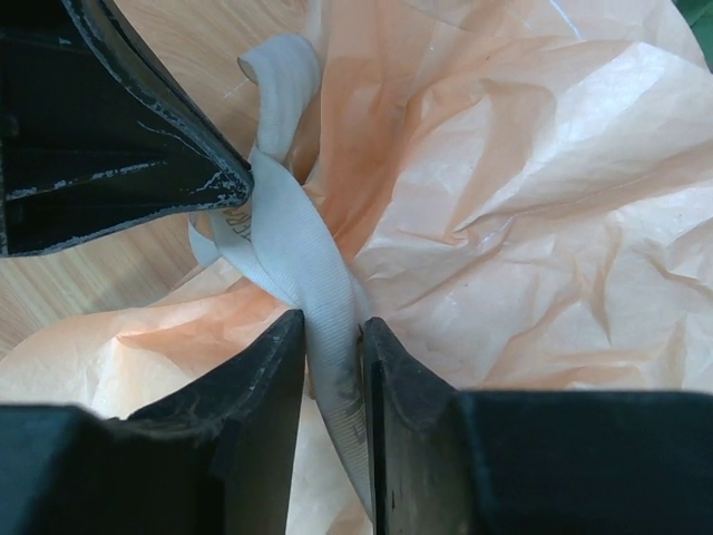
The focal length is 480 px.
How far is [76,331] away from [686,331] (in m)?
0.215

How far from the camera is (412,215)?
151 mm

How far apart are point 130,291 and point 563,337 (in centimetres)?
19.6

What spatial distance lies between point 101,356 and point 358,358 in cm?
10.5

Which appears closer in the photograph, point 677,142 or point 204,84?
point 677,142

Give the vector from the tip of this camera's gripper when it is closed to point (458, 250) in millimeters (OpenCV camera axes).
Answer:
(40, -23, 2)

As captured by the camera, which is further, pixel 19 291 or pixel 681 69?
pixel 19 291

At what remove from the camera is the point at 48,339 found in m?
0.183

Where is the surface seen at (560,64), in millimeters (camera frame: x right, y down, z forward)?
(59, -58, 136)

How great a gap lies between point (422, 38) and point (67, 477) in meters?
0.176

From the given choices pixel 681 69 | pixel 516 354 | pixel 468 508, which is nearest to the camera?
pixel 468 508

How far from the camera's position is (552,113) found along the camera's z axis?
5.28 inches

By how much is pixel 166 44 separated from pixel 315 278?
0.562ft

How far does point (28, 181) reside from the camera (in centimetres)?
11.3

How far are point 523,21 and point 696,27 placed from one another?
0.199ft

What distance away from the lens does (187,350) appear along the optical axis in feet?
0.592

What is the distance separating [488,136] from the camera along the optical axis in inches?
5.81

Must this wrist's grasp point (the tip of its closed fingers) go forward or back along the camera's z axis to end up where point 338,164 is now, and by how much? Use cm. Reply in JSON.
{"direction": "forward", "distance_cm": 2.2}

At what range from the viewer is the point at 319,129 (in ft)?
0.572

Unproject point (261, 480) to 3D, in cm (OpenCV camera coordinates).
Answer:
(-1.7, 3.8, 8.4)

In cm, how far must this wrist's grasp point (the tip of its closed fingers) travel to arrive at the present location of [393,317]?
2.2

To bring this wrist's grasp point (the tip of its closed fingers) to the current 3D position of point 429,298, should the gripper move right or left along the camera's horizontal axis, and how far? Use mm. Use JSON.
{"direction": "right", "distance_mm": 32}

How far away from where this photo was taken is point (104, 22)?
3.99 inches

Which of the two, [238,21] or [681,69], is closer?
[681,69]

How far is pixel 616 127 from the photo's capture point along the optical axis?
13.1 centimetres

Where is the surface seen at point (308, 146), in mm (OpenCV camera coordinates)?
(-18, -45, 177)

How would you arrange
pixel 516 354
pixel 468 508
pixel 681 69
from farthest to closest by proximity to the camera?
pixel 516 354 > pixel 681 69 > pixel 468 508
